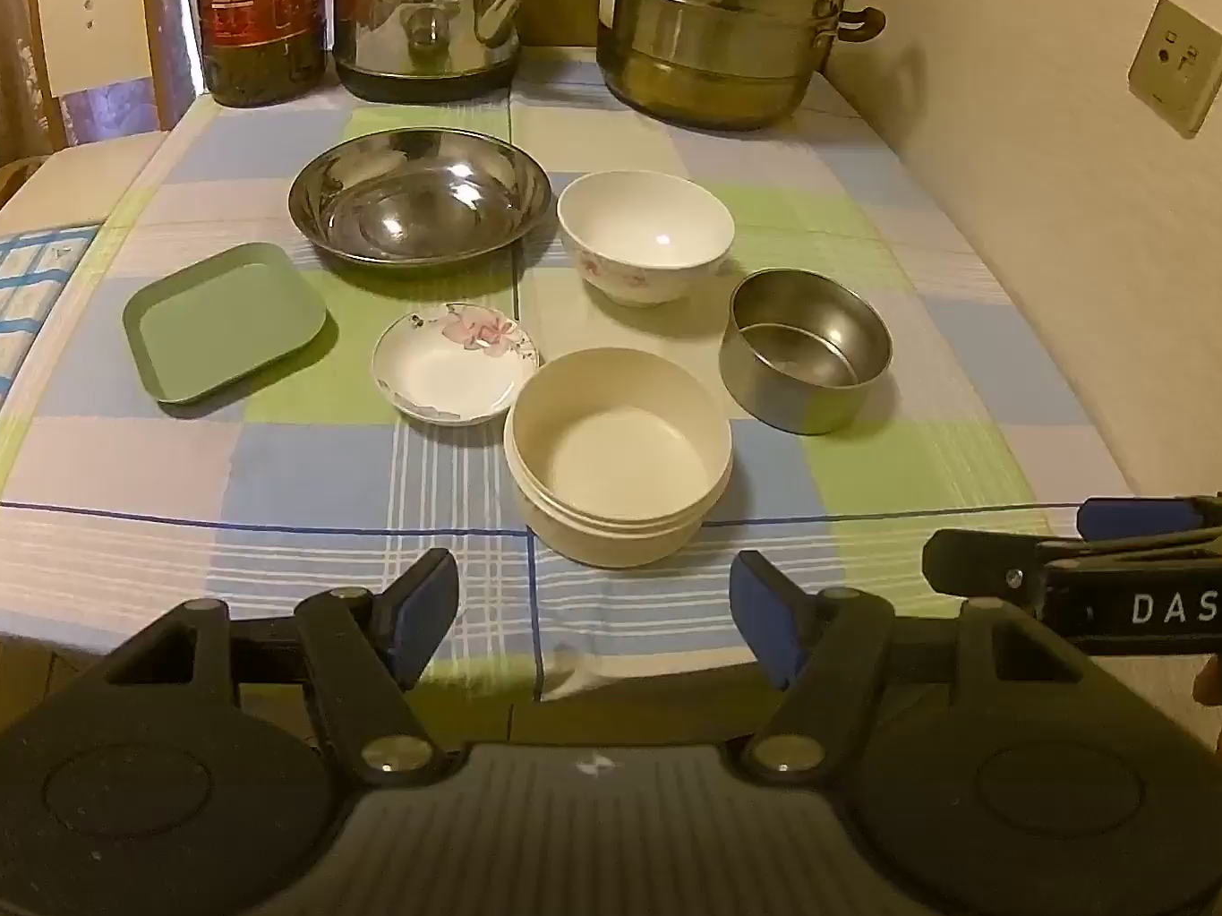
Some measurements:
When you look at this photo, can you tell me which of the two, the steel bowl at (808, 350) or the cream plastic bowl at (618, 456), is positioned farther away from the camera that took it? The steel bowl, by depth.
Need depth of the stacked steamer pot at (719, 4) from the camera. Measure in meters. I'd estimate 0.559 m.
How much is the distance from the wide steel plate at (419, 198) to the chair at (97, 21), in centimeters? roughly 132.2 cm
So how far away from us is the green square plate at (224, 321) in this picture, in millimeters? About 418 mm.
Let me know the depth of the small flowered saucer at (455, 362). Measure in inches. 16.6 in or so.
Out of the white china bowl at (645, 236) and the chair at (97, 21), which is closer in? The closer one is the white china bowl.
